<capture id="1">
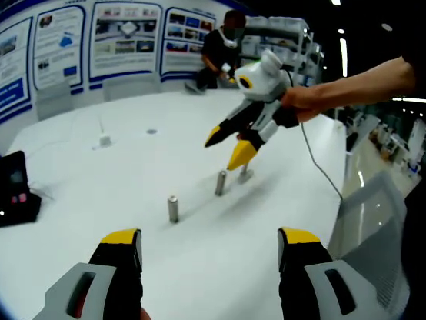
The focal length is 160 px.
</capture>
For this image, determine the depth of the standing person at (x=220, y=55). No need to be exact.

approximately 1323 millimeters

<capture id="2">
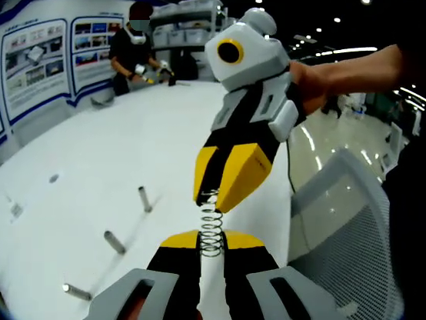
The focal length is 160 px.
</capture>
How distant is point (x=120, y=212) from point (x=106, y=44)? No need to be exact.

approximately 2570 millimeters

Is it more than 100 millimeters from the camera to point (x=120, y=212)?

yes

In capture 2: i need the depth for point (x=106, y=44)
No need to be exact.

approximately 1537 millimeters

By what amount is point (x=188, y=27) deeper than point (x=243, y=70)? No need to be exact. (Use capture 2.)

approximately 2587 millimeters

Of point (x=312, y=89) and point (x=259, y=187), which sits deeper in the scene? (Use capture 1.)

point (x=259, y=187)

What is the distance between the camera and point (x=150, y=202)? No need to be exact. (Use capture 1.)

approximately 290 millimeters

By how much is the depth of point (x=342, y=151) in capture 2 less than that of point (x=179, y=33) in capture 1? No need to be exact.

1584 millimeters

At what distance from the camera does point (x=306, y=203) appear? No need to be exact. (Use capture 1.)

approximately 334 millimeters

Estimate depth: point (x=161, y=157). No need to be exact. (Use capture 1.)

approximately 415 millimeters

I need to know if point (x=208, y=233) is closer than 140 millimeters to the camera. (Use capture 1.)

no

